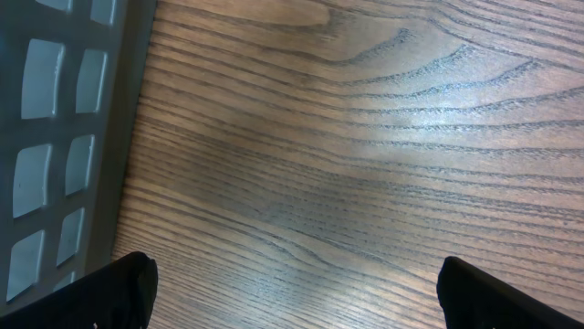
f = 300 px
[request] The grey basket at [74, 41]: how far in front of the fingers, along the direction the hand points? Report lengths in mm.
[reply] 42 mm
[request] The grey basket at [74, 41] is on the left or the right of the end effector?
[reply] left
[request] how much up/down does the arm need to go, in the gripper's frame, to face the grey basket at [74, 41] straight on
Report lengths in mm.
[reply] up 66 mm
